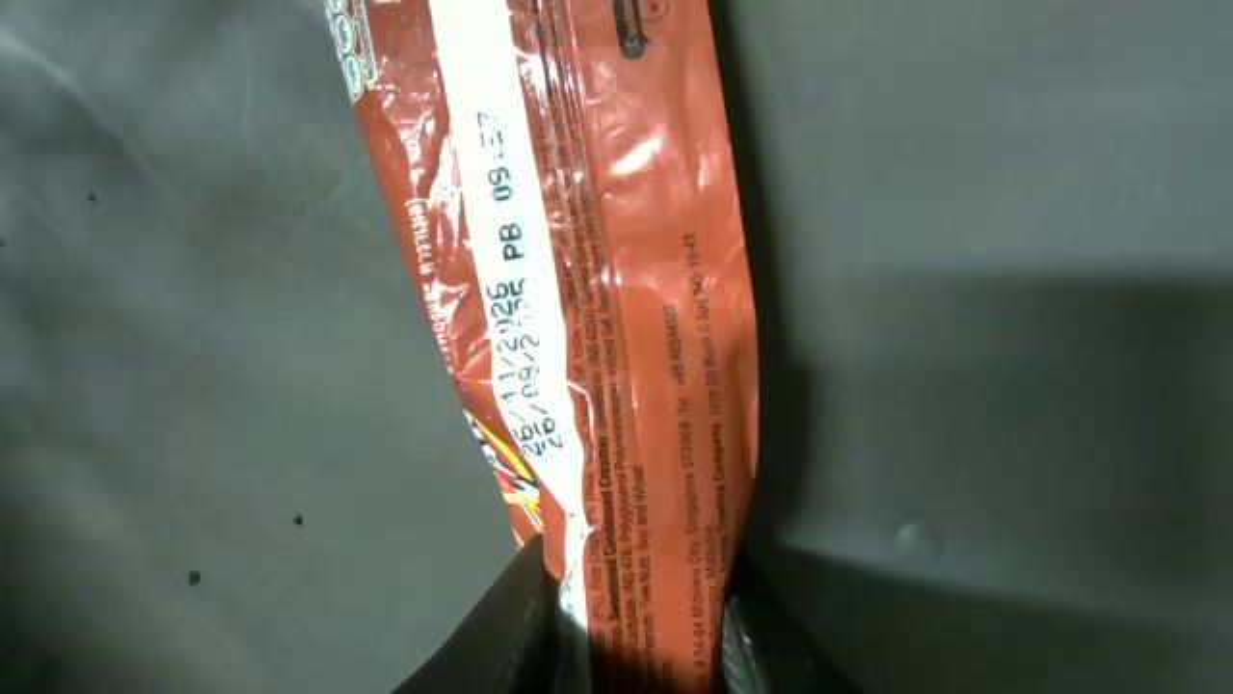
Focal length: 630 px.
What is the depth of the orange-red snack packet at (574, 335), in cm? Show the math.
True size: about 4.0 cm
Opposite edges: (443, 357), (753, 307)
Size in pixels = sqrt((753 - 443)^2 + (357 - 307)^2) = 314 px
Distance = focal length * true size / size in pixels = 630 * 4.0 / 314 = 8.0 cm
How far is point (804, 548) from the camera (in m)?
0.091
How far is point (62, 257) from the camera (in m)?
0.100
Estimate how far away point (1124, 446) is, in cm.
8.3
